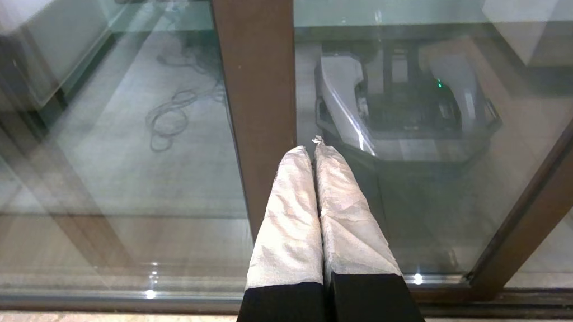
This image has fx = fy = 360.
What is the depth value of the plain brown stile at (256, 84)?
(A) 10.0 cm
(B) 22.0 cm
=> (B)
need distance the plain brown stile at (256, 84) to the spot at (252, 117)
(A) 7.7 cm
(B) 2.7 cm
(C) 4.5 cm
=> (B)
camera to the spot at (246, 94) distance pls
(A) 33.5 cm
(B) 15.1 cm
(C) 22.5 cm
=> (C)
